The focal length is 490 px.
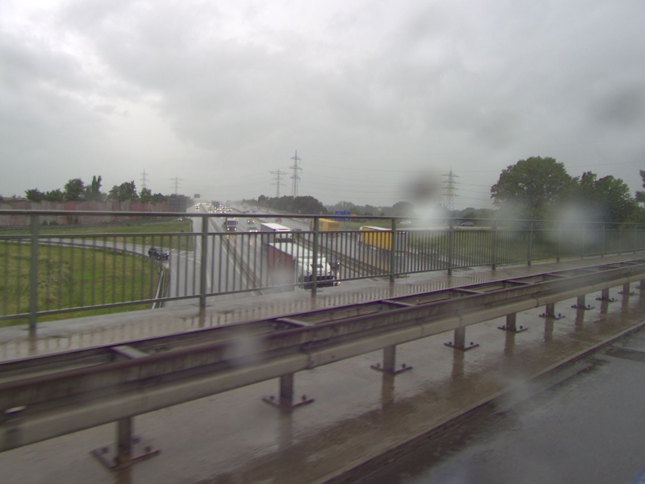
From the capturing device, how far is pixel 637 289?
10549 millimetres

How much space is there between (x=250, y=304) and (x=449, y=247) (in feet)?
97.7

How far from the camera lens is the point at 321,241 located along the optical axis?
893cm

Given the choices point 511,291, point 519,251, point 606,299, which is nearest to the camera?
point 511,291

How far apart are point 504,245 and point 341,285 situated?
677 cm

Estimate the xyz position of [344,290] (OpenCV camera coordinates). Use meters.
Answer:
(0.36, 0.81, 8.75)

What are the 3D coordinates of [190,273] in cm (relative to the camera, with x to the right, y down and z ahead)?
(-190, 44, 691)

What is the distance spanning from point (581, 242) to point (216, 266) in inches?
615

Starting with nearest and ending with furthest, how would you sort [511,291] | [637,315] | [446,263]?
[511,291], [637,315], [446,263]

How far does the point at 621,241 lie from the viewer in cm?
2193

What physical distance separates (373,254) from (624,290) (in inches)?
203

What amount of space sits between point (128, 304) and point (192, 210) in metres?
33.4

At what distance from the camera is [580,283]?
7.52 m

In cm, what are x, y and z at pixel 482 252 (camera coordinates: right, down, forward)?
(408, 23, 1334)

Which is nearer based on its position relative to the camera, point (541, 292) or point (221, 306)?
point (541, 292)

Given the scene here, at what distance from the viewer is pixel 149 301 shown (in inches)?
1513

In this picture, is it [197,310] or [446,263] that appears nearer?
[446,263]

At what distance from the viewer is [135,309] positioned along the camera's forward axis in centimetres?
3535

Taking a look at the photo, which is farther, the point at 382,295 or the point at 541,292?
the point at 382,295

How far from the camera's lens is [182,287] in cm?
683

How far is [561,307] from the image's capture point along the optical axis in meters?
8.37

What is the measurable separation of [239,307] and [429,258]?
93.6 feet

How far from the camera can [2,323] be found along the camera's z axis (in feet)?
88.3
